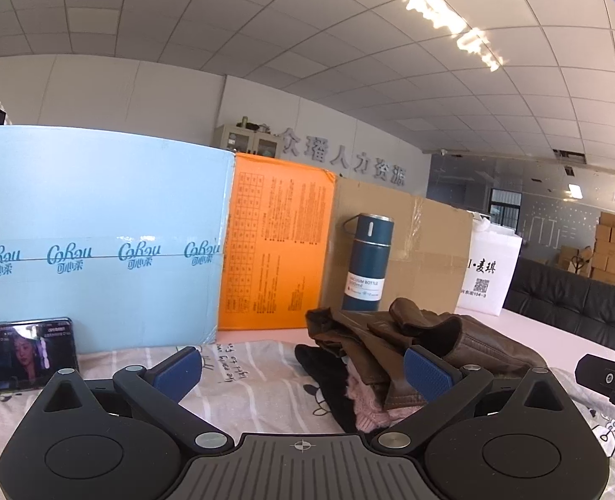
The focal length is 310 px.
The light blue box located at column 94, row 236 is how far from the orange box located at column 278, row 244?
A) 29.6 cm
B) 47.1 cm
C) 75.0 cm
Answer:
A)
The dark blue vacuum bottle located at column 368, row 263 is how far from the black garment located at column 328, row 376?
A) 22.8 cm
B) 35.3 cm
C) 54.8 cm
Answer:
A)
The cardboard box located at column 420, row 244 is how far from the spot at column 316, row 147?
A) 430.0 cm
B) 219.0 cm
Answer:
A)
